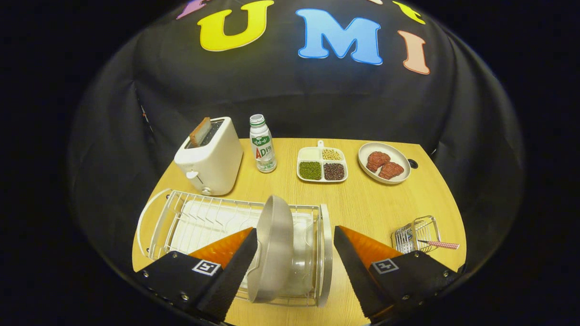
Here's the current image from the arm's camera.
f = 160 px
camera-to-point at (224, 155) distance	397 mm.
camera-to-point at (254, 84) distance	521 mm.
camera-to-point at (233, 160) distance	462 mm.
camera-to-point at (397, 217) distance	337 mm.
camera-to-point at (277, 137) distance	709 mm.
